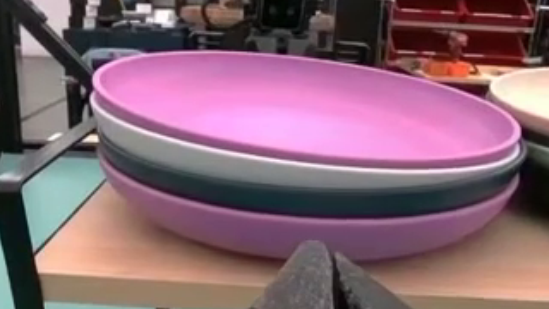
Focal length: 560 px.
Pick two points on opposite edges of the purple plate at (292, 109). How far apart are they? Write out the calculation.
Real span ≈ 18.1 cm
Edge pixels: (95, 84), (518, 136)
Span in the image = √((518 − 95)² + (136 − 84)²) = 426 px
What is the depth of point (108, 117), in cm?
20.5
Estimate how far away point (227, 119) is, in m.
0.30
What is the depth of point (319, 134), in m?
0.30
